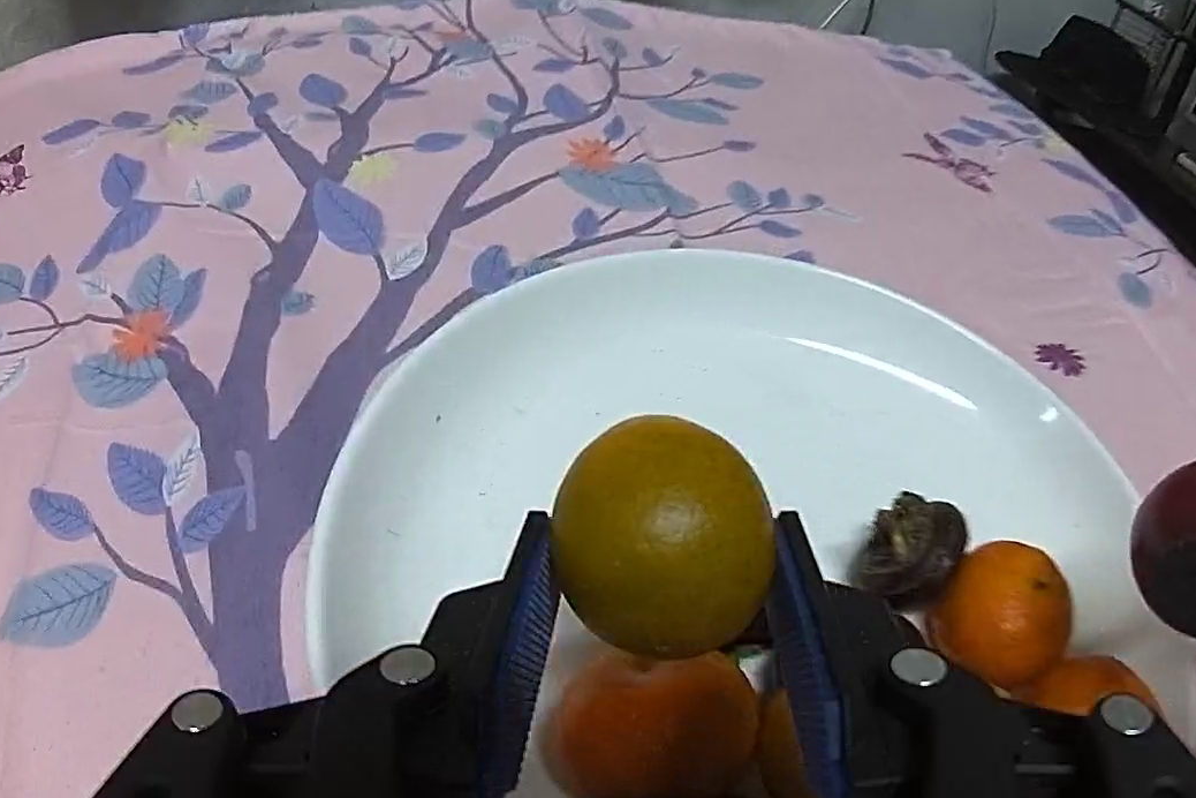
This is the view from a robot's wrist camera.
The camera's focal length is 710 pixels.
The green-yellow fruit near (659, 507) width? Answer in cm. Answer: 3 cm
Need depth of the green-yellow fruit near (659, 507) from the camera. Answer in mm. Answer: 101 mm
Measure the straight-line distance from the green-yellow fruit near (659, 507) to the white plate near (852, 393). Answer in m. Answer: 0.16 m
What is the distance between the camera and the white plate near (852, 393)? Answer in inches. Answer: 10 in
